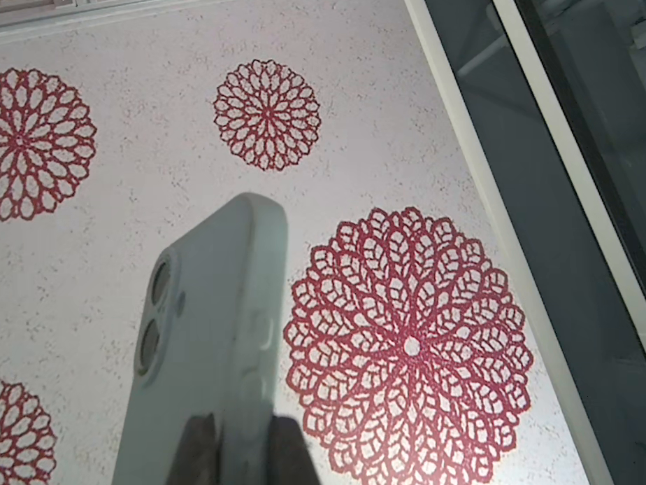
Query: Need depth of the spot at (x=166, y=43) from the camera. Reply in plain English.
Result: It's about 66 cm away.
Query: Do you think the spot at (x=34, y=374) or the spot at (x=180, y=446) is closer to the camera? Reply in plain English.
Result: the spot at (x=180, y=446)
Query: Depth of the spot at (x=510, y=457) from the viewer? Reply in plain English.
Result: Close to 77 cm.
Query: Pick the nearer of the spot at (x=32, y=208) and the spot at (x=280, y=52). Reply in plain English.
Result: The spot at (x=32, y=208) is nearer.
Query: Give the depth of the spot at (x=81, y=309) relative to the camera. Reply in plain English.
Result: Maybe 59 cm.
